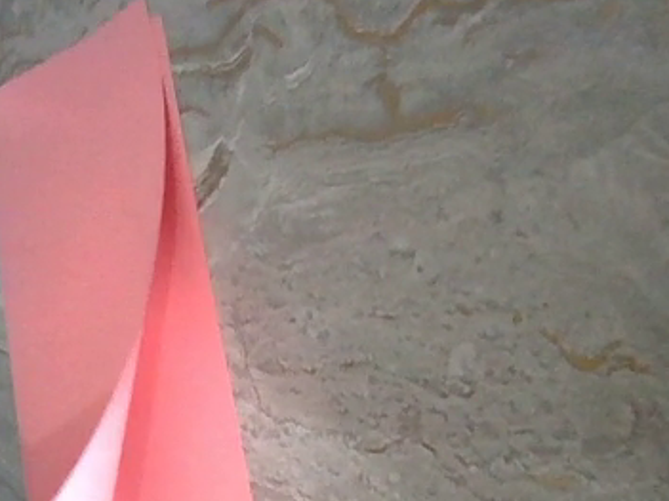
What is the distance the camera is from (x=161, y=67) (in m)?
0.166

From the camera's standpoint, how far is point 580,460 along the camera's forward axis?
0.109m

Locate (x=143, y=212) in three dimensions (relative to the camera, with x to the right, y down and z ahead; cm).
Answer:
(-4.5, -0.9, 17.8)

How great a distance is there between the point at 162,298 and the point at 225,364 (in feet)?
0.081

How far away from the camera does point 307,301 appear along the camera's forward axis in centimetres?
14.5

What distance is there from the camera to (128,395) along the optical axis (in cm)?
18.1

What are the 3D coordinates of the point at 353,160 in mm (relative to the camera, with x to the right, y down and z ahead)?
(3, -15, 132)

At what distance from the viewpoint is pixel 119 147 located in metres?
0.181

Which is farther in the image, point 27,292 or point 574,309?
point 27,292

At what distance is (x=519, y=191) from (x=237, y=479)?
9.8 centimetres

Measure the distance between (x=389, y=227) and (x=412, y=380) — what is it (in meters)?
0.027

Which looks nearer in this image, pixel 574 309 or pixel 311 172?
pixel 574 309

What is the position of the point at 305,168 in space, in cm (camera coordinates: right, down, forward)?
(-0.5, -1.5, 14.0)

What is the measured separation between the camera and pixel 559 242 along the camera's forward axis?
0.108 m

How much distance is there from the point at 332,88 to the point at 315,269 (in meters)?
0.033

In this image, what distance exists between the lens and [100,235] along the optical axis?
193 mm

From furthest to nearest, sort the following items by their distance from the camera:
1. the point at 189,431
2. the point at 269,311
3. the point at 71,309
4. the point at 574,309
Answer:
the point at 71,309 > the point at 189,431 > the point at 269,311 > the point at 574,309

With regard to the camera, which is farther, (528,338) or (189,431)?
(189,431)

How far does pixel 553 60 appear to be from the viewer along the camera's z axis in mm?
105

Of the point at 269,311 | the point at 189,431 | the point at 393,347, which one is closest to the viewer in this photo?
the point at 393,347

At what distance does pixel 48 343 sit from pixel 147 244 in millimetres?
69

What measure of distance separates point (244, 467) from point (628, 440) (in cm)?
9.1

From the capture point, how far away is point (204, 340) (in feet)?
0.553
